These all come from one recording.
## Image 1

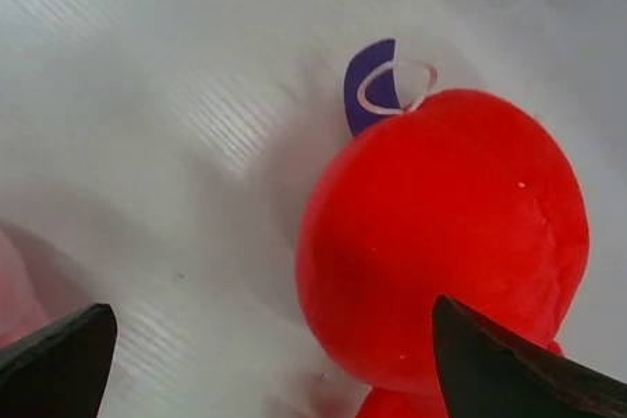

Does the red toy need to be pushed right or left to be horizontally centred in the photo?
Left
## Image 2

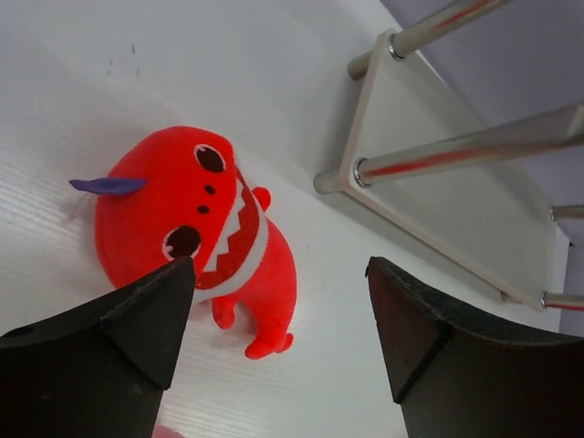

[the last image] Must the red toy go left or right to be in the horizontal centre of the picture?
Right
